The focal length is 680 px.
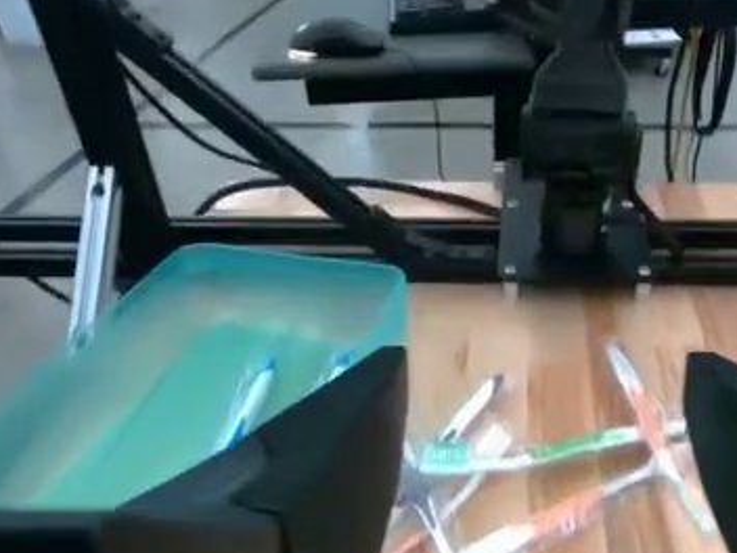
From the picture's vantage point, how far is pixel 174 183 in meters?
2.64

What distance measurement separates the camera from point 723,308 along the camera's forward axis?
49.7cm

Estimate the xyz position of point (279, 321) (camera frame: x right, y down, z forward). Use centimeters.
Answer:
(-6.4, 3.4, 53.3)

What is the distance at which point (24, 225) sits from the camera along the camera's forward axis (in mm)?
683

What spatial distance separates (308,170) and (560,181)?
0.20 metres

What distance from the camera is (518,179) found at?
653 mm

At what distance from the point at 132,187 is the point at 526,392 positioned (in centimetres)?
34.8

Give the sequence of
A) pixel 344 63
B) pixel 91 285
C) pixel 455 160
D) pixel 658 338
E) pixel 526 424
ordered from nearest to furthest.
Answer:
pixel 526 424 → pixel 658 338 → pixel 91 285 → pixel 344 63 → pixel 455 160

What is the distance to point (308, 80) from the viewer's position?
0.88 meters

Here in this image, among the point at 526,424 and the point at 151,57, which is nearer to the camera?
the point at 526,424

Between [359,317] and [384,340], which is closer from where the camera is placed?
[384,340]

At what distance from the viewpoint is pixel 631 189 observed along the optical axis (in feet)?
1.71

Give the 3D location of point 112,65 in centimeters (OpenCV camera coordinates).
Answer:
(-18.2, -15.3, 52.5)

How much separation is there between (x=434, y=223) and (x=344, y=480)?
538 millimetres

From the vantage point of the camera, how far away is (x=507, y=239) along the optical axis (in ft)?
1.85

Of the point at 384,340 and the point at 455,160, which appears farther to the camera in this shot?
the point at 455,160

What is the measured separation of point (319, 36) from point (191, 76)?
41.4 centimetres

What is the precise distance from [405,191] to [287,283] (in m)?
0.21

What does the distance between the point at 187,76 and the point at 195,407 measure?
23.5cm

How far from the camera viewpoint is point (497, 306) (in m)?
0.53

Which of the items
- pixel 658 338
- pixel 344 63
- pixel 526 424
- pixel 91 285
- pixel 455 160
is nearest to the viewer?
pixel 526 424

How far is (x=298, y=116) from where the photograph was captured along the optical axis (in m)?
3.05

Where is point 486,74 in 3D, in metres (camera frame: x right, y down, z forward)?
(0.154, -0.262, 0.865)
